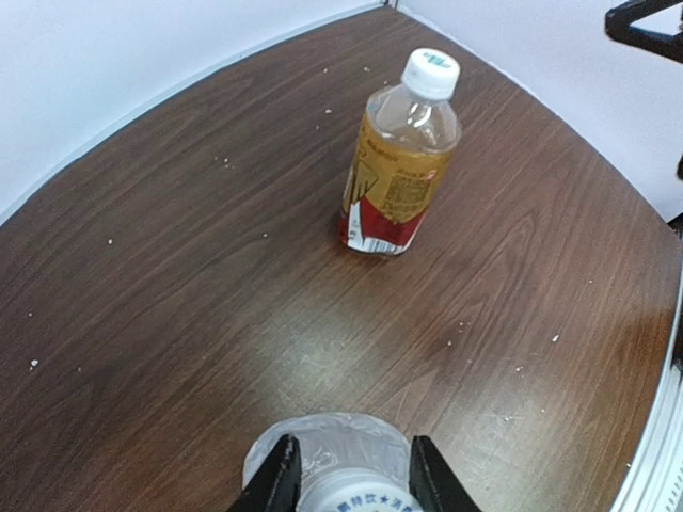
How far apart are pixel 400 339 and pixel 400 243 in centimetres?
8.2

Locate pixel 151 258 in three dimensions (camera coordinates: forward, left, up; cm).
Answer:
(29.1, 18.1, 0.8)

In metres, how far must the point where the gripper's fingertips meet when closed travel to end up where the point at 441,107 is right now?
0.187

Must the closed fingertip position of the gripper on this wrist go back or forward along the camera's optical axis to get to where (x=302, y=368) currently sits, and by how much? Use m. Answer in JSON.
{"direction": "forward", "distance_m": 0.184}

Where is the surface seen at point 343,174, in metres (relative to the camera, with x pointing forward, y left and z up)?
(0.361, 0.008, 0.095)

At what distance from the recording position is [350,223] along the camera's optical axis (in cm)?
29.4

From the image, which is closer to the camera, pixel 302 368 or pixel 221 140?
pixel 302 368

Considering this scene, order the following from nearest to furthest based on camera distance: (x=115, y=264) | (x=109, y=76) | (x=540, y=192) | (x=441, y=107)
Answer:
(x=441, y=107)
(x=115, y=264)
(x=109, y=76)
(x=540, y=192)

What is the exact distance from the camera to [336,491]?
0.235 feet

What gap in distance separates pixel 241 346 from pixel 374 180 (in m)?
0.164

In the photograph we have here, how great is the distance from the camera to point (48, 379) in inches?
8.98

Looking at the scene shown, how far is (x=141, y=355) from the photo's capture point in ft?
0.840

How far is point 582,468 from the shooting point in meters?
0.270

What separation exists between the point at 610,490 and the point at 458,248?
12.61 inches

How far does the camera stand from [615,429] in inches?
11.51

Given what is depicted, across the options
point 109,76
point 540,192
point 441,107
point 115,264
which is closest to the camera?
point 441,107

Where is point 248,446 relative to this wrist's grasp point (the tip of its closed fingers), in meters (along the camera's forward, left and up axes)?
(0.152, 0.080, -0.084)

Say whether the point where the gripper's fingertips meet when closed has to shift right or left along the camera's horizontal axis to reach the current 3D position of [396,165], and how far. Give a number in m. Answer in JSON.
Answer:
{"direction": "right", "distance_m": 0.027}

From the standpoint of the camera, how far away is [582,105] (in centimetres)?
49.1

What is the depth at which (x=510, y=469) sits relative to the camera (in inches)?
10.41

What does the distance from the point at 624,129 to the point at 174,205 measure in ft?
2.211

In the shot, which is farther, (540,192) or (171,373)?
(540,192)

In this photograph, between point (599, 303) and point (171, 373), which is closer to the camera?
point (171, 373)

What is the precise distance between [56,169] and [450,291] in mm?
459

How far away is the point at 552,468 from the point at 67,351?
1.497 feet

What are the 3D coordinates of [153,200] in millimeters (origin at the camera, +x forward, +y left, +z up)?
(315, 196, 66)

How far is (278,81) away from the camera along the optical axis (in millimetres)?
410
